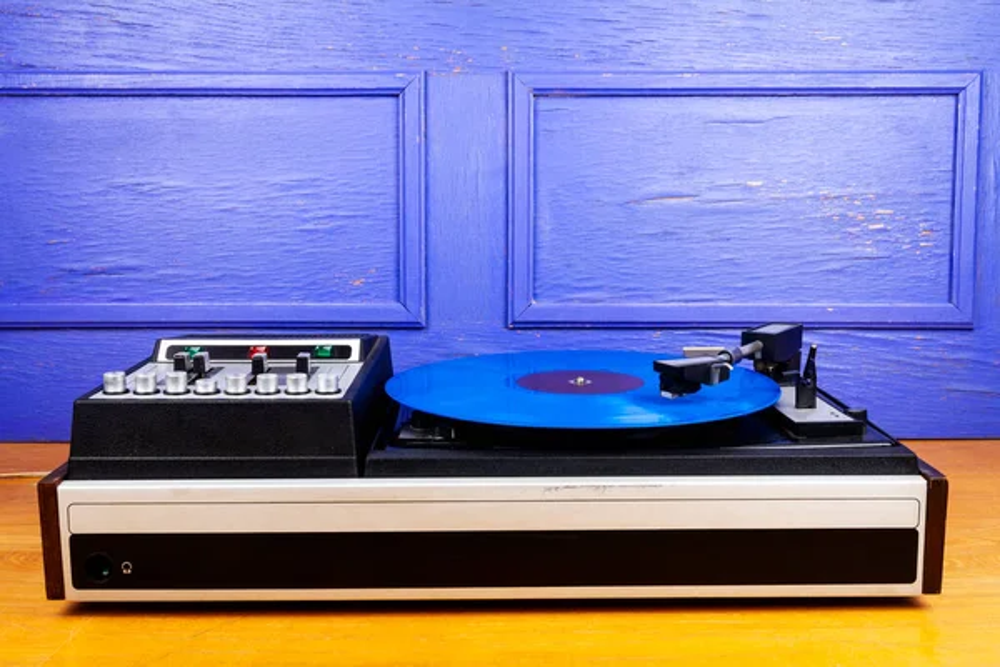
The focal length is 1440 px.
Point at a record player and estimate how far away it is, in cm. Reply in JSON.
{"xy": [479, 477], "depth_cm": 97.8}
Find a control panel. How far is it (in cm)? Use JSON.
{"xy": [240, 369], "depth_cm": 111.7}
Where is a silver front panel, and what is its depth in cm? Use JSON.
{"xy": [485, 516], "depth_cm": 97.2}
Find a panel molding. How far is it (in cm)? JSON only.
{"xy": [737, 312], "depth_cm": 142.4}
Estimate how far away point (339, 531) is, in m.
0.973
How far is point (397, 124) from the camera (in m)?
1.411
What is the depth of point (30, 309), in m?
1.423
